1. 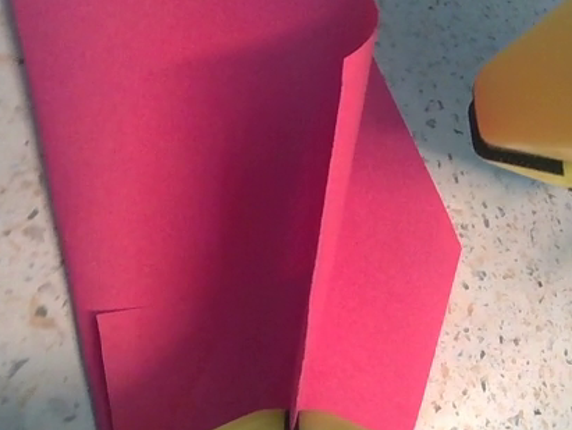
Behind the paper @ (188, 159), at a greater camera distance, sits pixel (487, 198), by 2.1 inches.
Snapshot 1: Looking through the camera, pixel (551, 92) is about 3.7 inches away.
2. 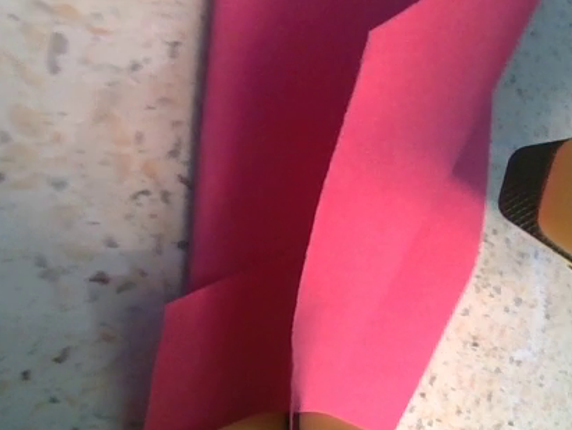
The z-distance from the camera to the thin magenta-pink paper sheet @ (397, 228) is 3.9 inches.
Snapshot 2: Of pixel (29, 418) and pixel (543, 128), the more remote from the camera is pixel (543, 128).
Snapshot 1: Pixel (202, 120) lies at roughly 4.8 inches from the camera.
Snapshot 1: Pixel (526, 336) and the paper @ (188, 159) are 4.4 inches apart.
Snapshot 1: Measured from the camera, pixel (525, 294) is 6.5 inches away.
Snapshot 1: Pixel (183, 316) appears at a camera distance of 4.1 inches.
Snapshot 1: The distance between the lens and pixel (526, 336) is 6.2 inches.
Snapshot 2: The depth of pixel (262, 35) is 3.4 inches.
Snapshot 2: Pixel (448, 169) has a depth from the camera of 4.0 inches.
